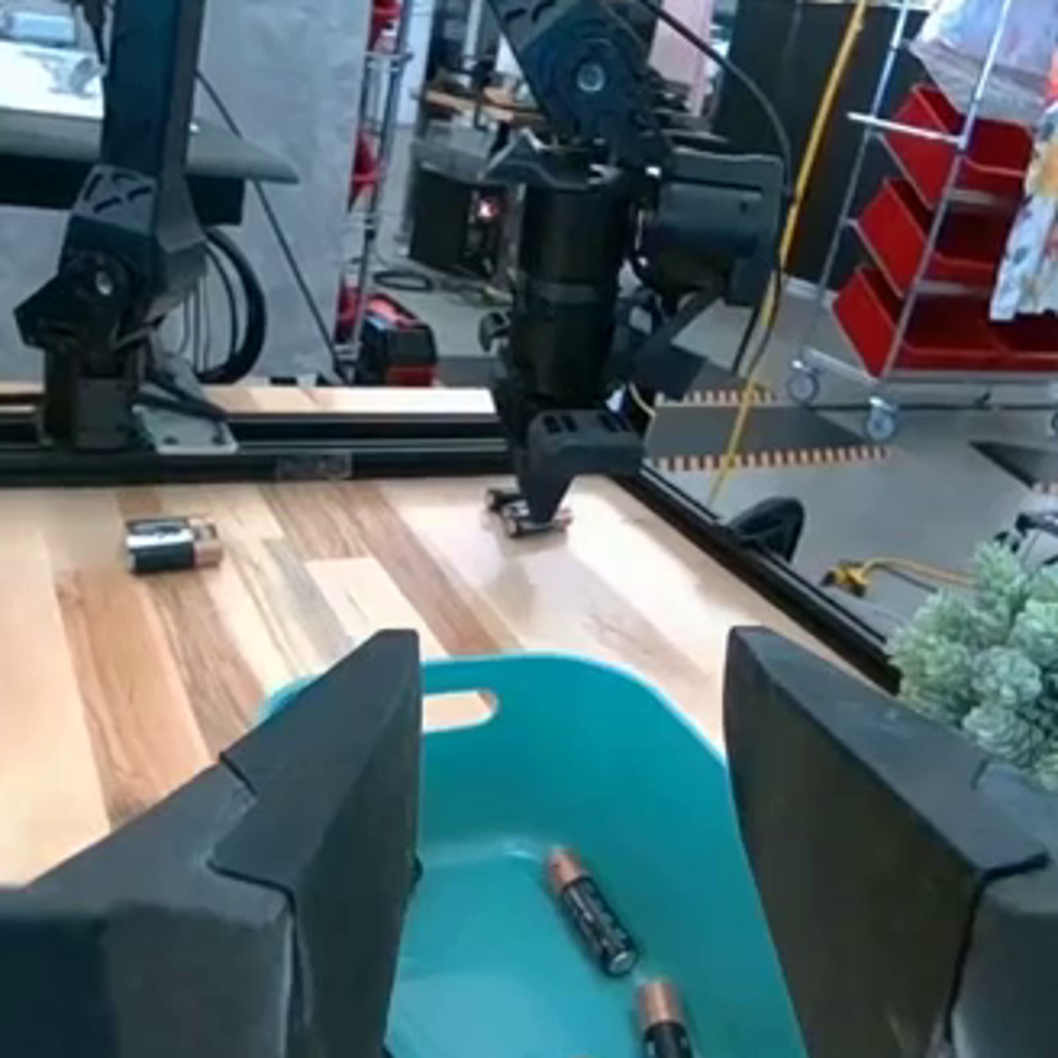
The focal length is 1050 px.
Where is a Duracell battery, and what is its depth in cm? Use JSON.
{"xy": [585, 908], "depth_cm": 36.3}
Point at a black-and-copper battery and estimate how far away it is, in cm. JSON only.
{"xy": [175, 543], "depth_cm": 54.8}
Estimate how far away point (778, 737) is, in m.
0.092
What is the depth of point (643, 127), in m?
0.518
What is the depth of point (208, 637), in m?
0.499
